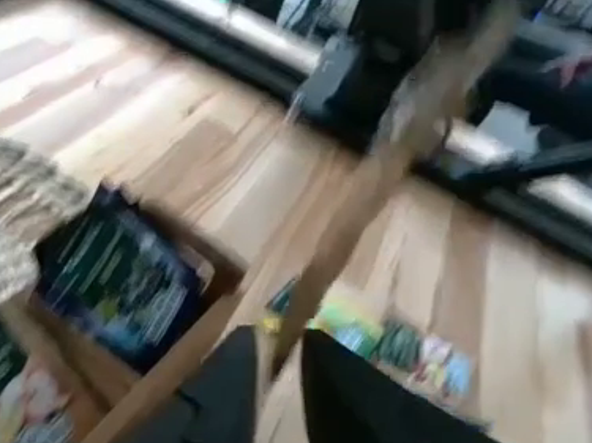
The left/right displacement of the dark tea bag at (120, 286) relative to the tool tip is 2.7 inches to the left.
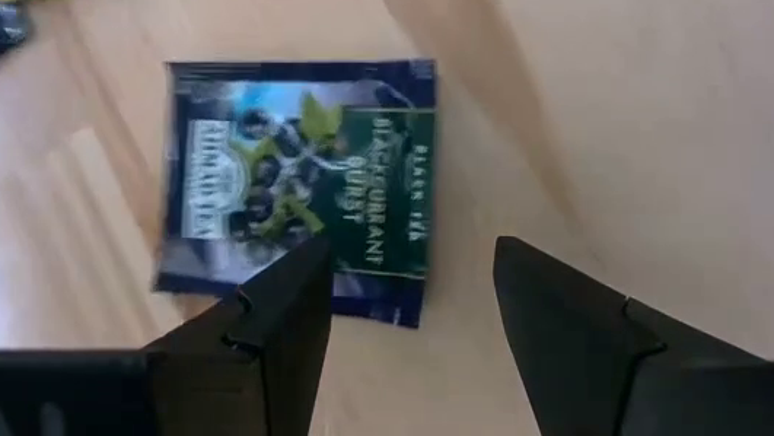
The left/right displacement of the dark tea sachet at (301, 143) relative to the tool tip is 1.2 inches to the left.
